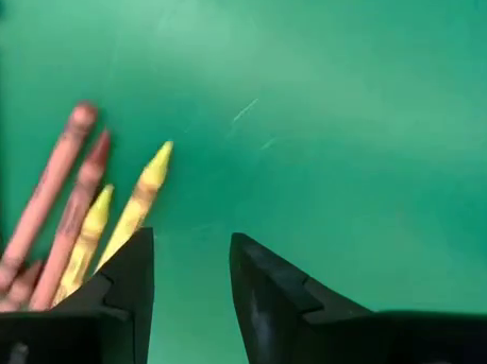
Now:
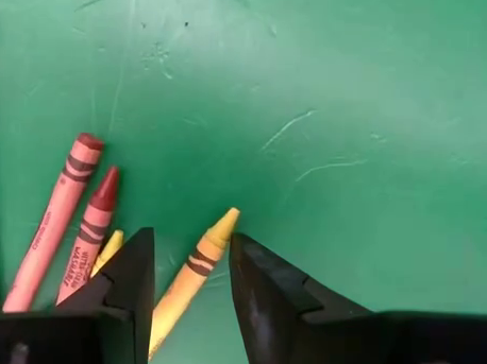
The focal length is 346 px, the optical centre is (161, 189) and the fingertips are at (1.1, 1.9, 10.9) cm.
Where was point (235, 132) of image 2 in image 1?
[210, 105]
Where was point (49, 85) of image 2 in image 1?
[54, 59]
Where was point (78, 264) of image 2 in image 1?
[72, 215]
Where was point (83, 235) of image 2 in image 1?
[78, 188]
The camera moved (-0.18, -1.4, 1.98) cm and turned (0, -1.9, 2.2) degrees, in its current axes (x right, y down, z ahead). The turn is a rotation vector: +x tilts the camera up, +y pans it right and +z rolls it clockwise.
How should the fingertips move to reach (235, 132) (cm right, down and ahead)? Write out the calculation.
Match in image 1: (210, 105)
Lens distortion: small
Without the rotation = (210, 105) rotated by (0, 1.9, -2.2) degrees = (218, 103)
Disparity in y = 103 - 132 = -29 px
Pixels from centre = 103 - 189 = -86 px
Depth = (focal length × move down - pixels from centre × move ahead) / disparity = (346 × (-1.4) - (-86) × 1.98) / (-29) = (-484.4 - (-170.28)) / (-29) = -314.12 / (-29) = 10.8 cm
Right of the camera = (x - centre x) × depth / focal length = (235 - 161) × 10.8 / 346 = 2.3 cm
Down from the camera = (y - centre y) × depth / focal length = (132 - 189) × 10.8 / 346 = -1.8 cm
Offset = (right, down, depth) - fingertips = (2.3, -1.8, 10.8) - (1.1, 1.9, 10.9) = (1.2, -3.7, -0.1) cm
Would the fingertips close on that exact spot? no
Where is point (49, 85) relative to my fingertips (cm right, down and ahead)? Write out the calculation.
Match in image 1: (54, 59)
Lens distortion: small
Without the rotation = (54, 59) rotated by (0, 1.9, -2.2) degrees = (62, 64)
Disparity in y = 64 - 85 = -21 px
Pixels from centre = 64 - 189 = -125 px
Depth = (focal length × move down - pixels from centre × move ahead) / disparity = (346 × (-1.4) - (-125) × 1.98) / (-21) = (-484.4 - (-247.5)) / (-21) = -236.9 / (-21) = 11.3 cm
Right of the camera = (x - centre x) × depth / focal length = (49 - 161) × 11.3 / 346 = -3.7 cm
Down from the camera = (y - centre y) × depth / focal length = (85 - 189) × 11.3 / 346 = -3.4 cm
Offset = (right, down, depth) - fingertips = (-3.7, -3.4, 11.3) - (1.1, 1.9, 10.9) = (-4.8, -5.3, 0.4) cm
Would the fingertips close on that exact spot? no
